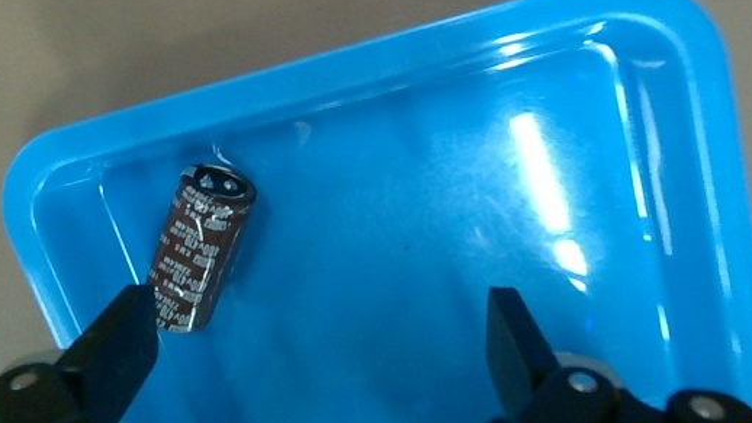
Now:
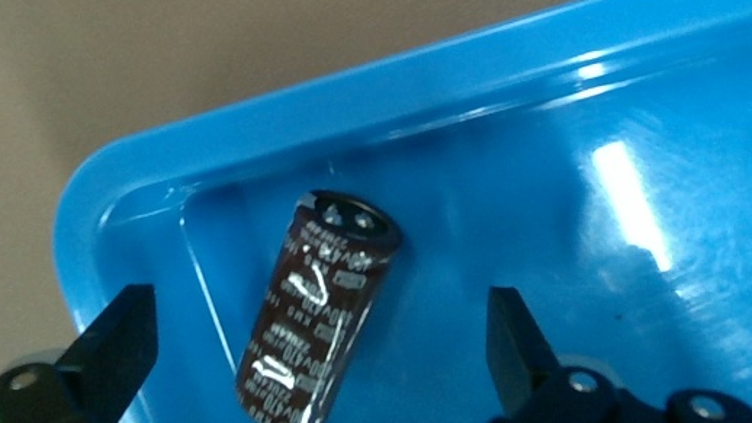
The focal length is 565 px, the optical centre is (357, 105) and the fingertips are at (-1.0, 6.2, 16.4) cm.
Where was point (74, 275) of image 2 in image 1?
[19, 228]
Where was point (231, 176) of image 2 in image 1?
[136, 155]
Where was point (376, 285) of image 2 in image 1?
[238, 227]
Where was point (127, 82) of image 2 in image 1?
[54, 85]
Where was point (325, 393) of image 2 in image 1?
[205, 302]
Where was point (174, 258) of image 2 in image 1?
[95, 212]
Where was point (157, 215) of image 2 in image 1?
[81, 183]
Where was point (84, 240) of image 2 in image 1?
[26, 202]
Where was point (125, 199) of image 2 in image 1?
[57, 172]
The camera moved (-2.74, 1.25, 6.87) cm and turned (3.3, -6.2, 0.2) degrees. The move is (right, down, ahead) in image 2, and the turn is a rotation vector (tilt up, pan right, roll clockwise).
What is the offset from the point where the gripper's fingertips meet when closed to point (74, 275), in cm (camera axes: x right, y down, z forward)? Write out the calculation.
Same point in image 1: (19, 228)
Lens distortion: small, but there's too little parallax to triangulate reliably
Depth by eye ≈ 15.4 cm
Right of the camera = (x - centre x) · depth / focal length = (74 - 357) · 15.4 / 565 = -7.7 cm
Down from the camera = (y - centre y) · depth / focal length = (275 - 105) · 15.4 / 565 = 4.6 cm
Offset = (right, down, depth) - fingertips = (-7.7, 4.6, 15.4) - (-1.0, 6.2, 16.4) = (-6.7, -1.6, -1.0) cm
Between the fingers? no
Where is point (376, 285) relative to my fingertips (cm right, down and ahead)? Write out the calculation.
Same point in image 1: (238, 227)
Lens distortion: small
With the camera's turn undone = (238, 227) rotated by (-3.3, 6.2, -0.2) degrees = (300, 260)
Disparity in x = 300 - 376 = -76 px
Pixels from centre = 300 - 357 = -57 px
Depth = (focal length · move right - pixels from centre · move ahead) / disparity = (565 · (-2.74) - (-57) · 6.87) / (-76) = (-1548.1 - (-391.59)) / (-76) = -1156.51 / (-76) = 15.2 cm
Right of the camera = (x - centre x) · depth / focal length = (376 - 357) · 15.2 / 565 = 0.5 cm
Down from the camera = (y - centre y) · depth / focal length = (285 - 105) · 15.2 / 565 = 4.8 cm
Offset = (right, down, depth) - fingertips = (0.5, 4.8, 15.2) - (-1.0, 6.2, 16.4) = (1.5, -1.4, -1.2) cm
Between the fingers? maybe
